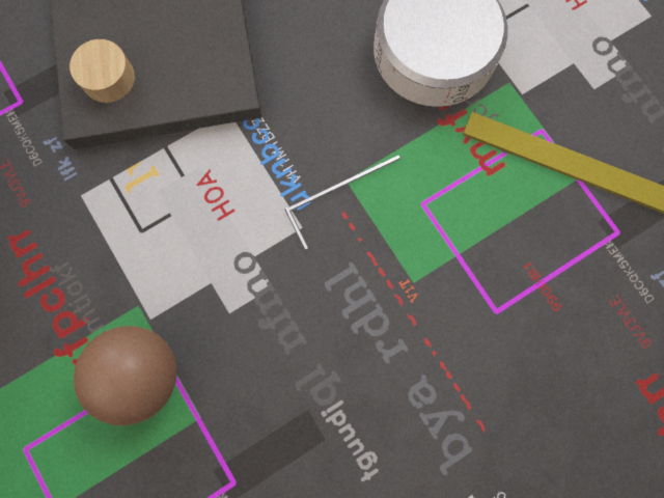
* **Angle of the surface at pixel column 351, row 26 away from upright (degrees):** 90
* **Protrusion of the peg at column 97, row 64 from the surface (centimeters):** 1.8
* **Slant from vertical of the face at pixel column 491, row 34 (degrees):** 90
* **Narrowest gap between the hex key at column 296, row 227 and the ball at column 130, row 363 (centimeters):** 10.3
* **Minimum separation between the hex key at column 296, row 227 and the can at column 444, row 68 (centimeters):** 3.8
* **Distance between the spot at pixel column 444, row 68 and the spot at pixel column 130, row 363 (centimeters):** 25.6
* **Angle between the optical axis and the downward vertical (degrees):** 11
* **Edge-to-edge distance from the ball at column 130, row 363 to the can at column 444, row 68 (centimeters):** 22.0
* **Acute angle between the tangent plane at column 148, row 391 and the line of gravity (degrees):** 40
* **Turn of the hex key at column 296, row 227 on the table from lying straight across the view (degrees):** 26
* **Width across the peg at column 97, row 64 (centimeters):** 3.5
